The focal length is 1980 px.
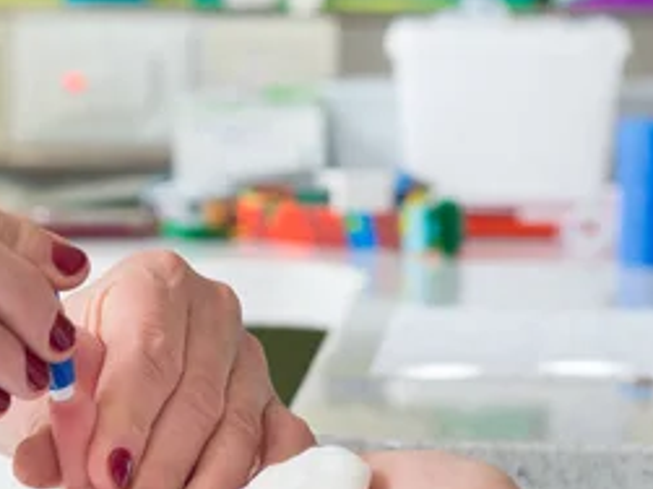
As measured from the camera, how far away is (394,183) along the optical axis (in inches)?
86.0

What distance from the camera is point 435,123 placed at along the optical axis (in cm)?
227

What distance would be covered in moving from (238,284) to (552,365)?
84 cm

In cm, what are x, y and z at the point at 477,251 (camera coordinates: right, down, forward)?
(15, 1, 202)

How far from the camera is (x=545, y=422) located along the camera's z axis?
1028 millimetres

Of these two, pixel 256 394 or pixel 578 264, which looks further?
pixel 578 264

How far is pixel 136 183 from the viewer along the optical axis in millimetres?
2914

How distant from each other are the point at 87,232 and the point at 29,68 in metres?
1.14

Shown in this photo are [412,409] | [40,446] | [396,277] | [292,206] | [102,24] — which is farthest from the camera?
[102,24]

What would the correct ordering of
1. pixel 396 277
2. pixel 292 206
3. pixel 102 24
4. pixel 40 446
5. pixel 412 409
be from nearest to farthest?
pixel 40 446 → pixel 412 409 → pixel 396 277 → pixel 292 206 → pixel 102 24

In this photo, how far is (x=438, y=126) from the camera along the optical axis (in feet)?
7.46

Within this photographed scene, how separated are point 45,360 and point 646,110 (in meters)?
1.97

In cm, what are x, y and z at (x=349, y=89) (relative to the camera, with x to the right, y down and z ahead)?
(3, -20, 254)

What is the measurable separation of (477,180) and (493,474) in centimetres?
145

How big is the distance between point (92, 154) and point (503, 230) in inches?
49.7

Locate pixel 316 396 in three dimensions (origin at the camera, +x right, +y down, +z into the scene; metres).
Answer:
(-0.01, 0.08, 1.08)

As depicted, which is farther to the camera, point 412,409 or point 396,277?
point 396,277

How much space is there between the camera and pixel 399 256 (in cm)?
197

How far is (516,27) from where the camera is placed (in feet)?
7.48

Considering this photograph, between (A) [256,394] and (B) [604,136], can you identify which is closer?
(A) [256,394]

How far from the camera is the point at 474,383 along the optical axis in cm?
113

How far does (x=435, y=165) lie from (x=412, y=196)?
124mm

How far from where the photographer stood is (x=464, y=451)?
967 millimetres
